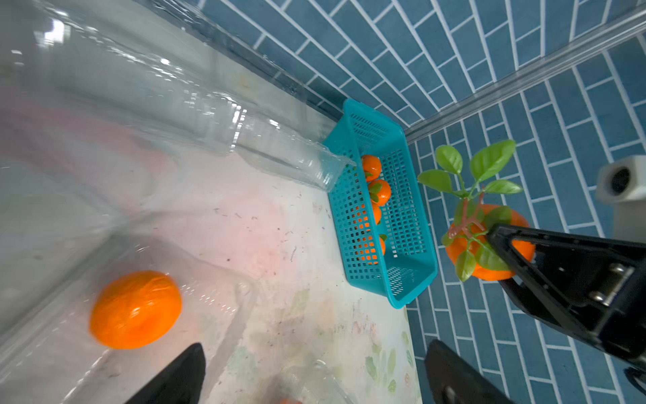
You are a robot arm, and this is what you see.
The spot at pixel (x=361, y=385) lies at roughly 0.428 m from the camera.
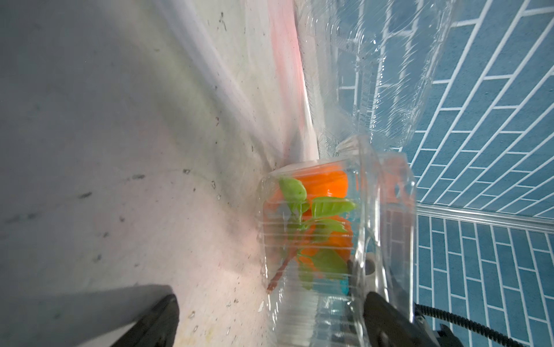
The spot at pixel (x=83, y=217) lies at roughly 0.061 m from the camera.
